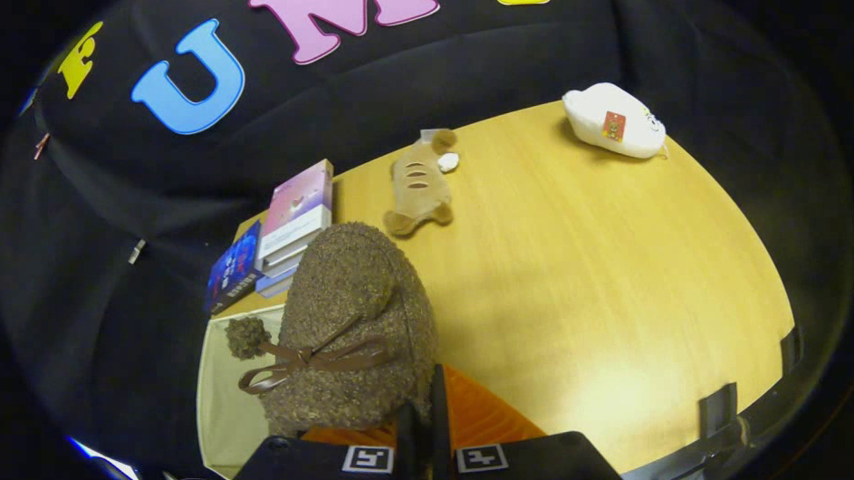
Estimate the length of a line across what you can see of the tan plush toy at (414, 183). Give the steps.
Physical span ≈ 9.9 cm
Edge pixels: (392, 182), (448, 185)
Span in pixels = √((448 - 392)² + (185 - 182)²) = 56 px
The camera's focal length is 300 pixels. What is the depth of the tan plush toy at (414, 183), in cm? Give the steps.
Depth = focal length · physical span / span in pixels = 300 · 9.9 / 56 = 53.0 cm
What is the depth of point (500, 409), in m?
0.091
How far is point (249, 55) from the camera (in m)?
0.433
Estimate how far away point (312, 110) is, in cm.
61.6
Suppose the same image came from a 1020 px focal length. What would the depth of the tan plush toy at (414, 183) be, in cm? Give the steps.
Depth = focal length · physical span / span in pixels = 1020 · 9.9 / 56 = 180.3 cm
